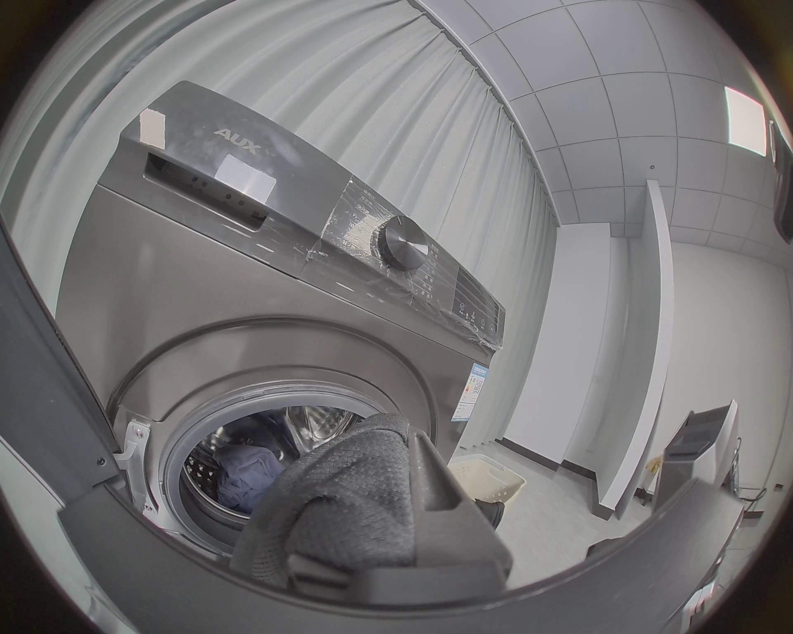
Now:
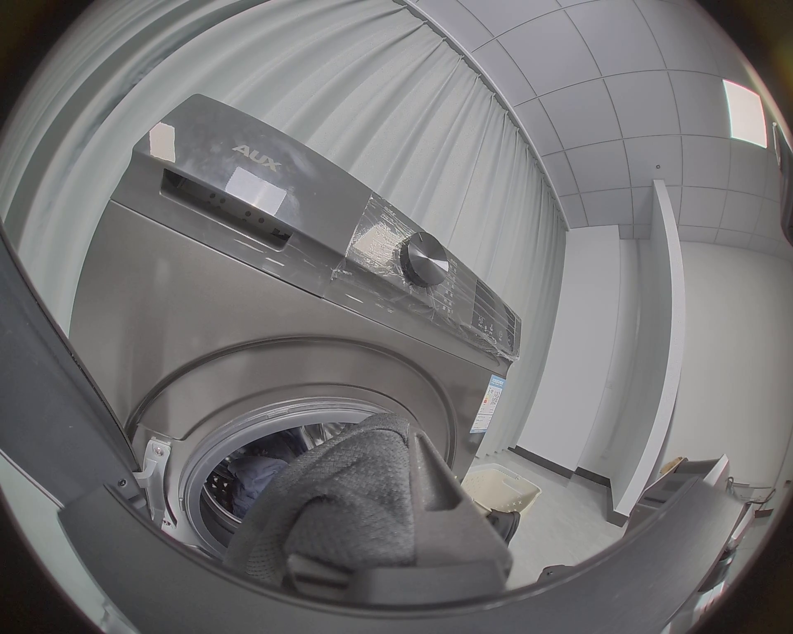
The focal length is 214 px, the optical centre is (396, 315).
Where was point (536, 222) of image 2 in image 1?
[527, 217]
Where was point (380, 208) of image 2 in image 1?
[359, 191]
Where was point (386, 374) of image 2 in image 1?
[364, 358]
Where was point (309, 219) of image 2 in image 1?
[287, 201]
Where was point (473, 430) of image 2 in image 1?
[455, 418]
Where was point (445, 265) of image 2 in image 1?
[424, 249]
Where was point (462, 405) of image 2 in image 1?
[447, 395]
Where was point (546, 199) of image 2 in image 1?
[538, 195]
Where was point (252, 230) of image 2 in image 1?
[232, 212]
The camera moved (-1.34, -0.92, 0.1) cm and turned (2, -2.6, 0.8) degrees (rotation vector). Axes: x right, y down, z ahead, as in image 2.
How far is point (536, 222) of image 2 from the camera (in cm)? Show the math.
In image 1: (527, 217)
Lens distortion: too large to triangulate
Depth ≈ 165.2 cm
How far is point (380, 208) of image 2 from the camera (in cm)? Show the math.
In image 1: (359, 191)
Lens distortion: too large to triangulate
Depth ≈ 20.3 cm
